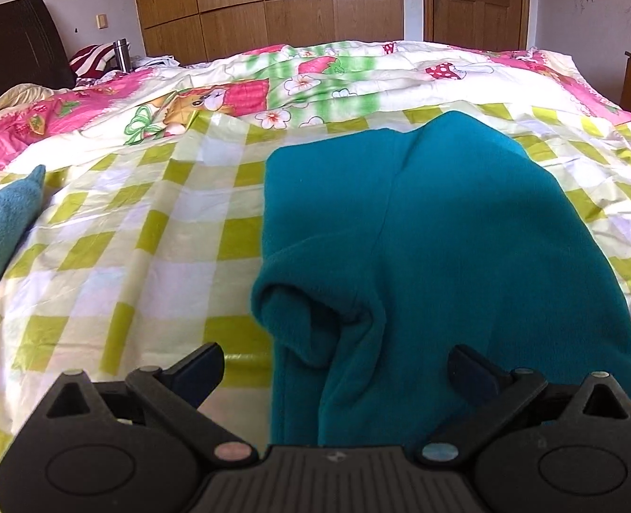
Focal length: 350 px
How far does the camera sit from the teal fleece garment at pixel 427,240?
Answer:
Its depth is about 198 mm.
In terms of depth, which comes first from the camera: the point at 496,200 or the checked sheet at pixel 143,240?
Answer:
That's the point at 496,200.
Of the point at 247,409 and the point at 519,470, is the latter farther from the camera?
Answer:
No.
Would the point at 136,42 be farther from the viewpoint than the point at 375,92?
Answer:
Yes.
